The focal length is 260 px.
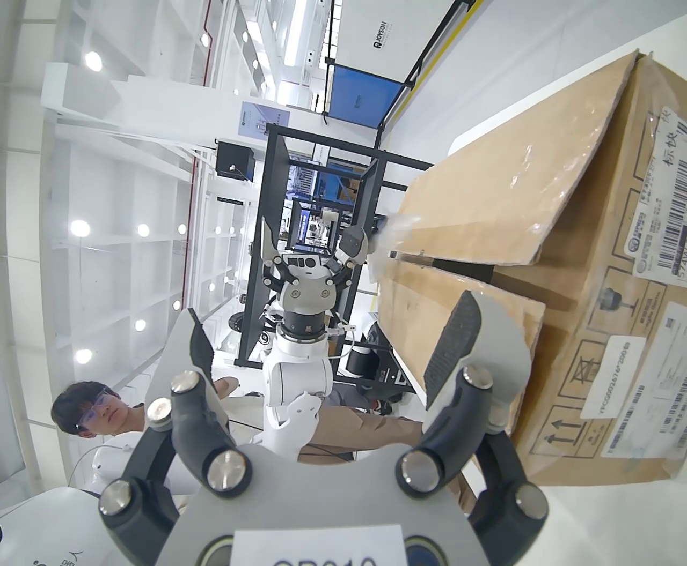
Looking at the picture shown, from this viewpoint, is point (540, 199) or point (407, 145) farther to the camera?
point (407, 145)

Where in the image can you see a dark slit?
(465, 264)

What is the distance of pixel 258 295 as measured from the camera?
893 mm

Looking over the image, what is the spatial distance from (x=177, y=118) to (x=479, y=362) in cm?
484.2

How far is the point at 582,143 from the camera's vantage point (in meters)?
0.116

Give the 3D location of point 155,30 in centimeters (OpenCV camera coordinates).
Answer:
(-268.0, -373.4, 334.9)

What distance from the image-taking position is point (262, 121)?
3.587m

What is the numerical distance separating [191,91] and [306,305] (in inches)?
181.87

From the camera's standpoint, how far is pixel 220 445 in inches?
2.47

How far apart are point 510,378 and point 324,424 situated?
93.8 cm

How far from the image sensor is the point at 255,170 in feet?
14.133

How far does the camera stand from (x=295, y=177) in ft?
10.803

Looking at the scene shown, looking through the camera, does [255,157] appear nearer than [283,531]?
No

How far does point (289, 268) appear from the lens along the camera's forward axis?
1.058ft

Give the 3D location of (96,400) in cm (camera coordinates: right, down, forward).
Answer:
(-80.5, 37.4, 82.3)

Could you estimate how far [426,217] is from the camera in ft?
0.919

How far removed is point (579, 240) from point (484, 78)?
74.11 inches

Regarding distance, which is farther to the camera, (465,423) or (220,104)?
(220,104)
